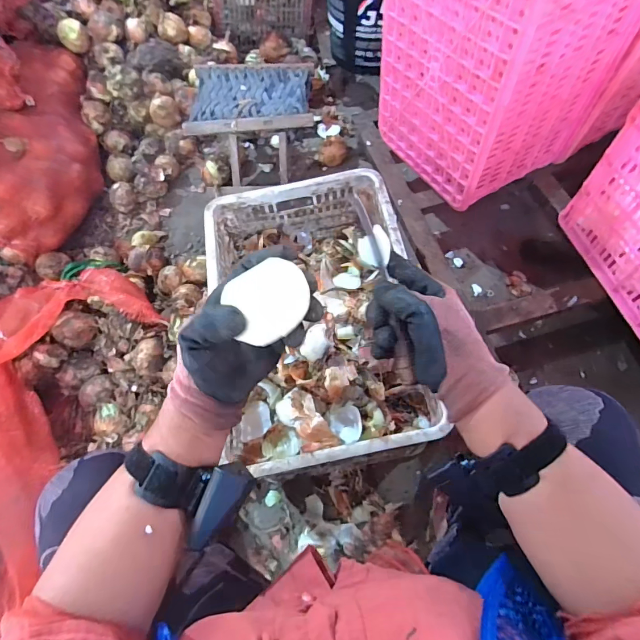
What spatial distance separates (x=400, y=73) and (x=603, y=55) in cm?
35.7

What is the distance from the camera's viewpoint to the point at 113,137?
1.11m

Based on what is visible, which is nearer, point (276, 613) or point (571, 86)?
point (276, 613)

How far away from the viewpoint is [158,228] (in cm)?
106.6

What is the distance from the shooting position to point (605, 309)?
79.2 cm

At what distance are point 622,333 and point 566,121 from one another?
0.46 m

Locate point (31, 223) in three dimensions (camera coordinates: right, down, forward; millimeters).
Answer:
(-704, -236, 917)

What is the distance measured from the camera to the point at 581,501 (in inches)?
10.90

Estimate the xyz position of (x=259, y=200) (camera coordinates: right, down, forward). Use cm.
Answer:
(-12.1, -24.0, 75.3)

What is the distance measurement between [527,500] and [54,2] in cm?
160.2

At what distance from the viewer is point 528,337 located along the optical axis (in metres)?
0.87

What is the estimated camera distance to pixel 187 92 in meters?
1.07

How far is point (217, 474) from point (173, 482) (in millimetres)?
36

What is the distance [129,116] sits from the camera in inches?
43.28

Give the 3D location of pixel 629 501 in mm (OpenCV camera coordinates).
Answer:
(236, 138, 287)

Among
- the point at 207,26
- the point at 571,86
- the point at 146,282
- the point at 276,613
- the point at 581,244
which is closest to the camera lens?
the point at 276,613

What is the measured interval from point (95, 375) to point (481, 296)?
91.9 cm

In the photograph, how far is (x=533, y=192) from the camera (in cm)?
96.2

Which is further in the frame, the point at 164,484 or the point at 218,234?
the point at 218,234

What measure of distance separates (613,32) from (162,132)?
109.1cm

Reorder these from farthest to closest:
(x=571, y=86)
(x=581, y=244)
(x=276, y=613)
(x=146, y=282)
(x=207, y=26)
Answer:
1. (x=207, y=26)
2. (x=146, y=282)
3. (x=581, y=244)
4. (x=571, y=86)
5. (x=276, y=613)

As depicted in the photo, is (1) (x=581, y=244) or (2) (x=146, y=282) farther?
(2) (x=146, y=282)

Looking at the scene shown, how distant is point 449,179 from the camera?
2.734 feet
